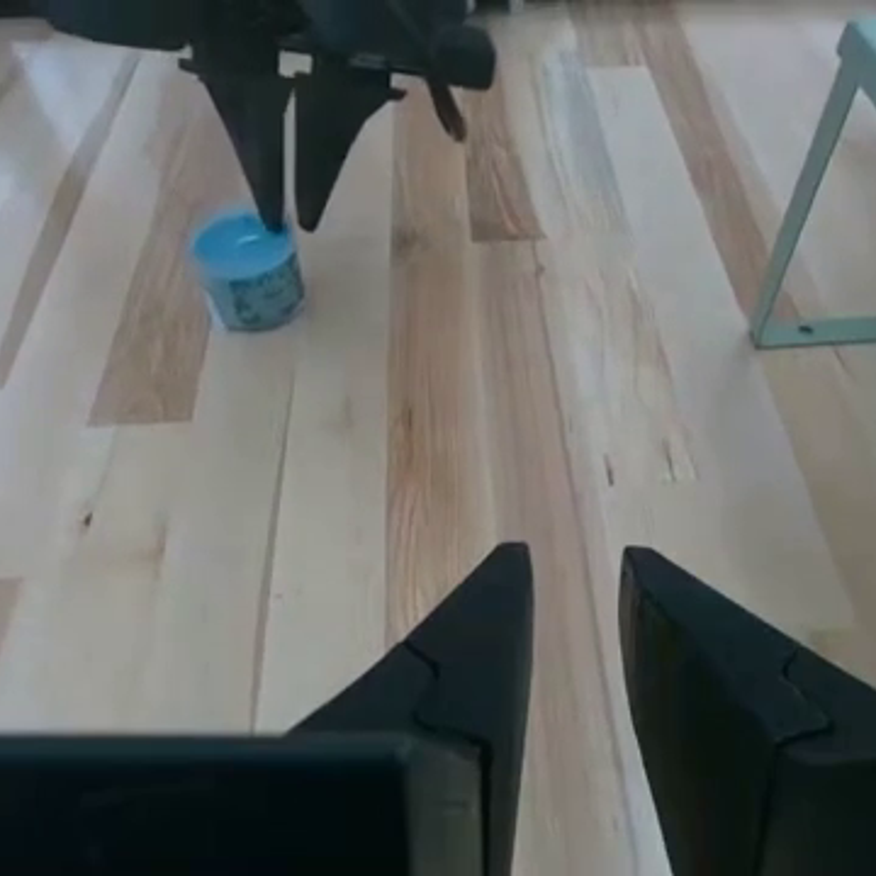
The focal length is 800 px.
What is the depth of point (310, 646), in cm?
28.5
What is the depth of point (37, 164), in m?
0.46
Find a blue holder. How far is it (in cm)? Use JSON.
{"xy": [244, 256], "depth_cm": 36.1}
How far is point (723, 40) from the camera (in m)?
0.57
